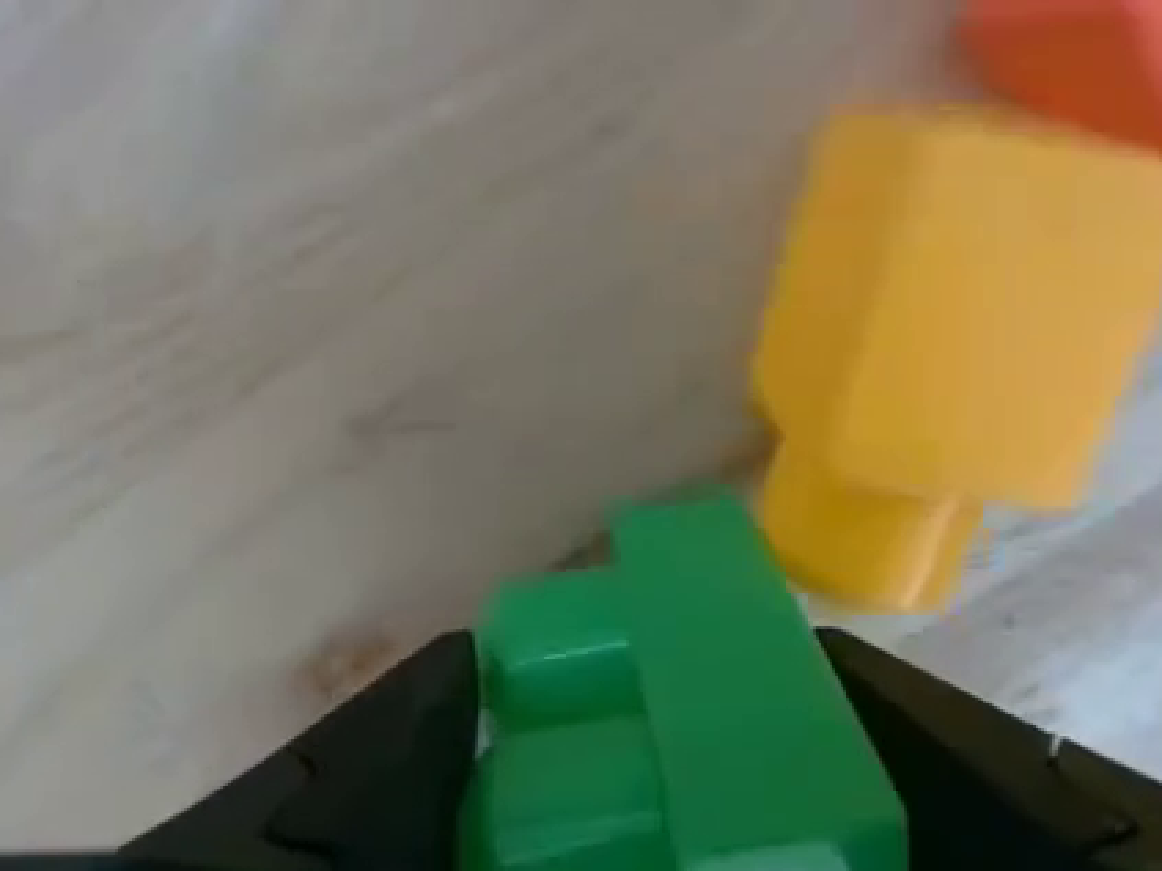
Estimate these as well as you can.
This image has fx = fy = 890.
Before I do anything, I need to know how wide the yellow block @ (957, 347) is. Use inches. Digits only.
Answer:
1.8
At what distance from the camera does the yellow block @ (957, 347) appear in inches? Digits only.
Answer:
4.2
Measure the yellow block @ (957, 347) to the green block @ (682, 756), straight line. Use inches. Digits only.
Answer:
2.5
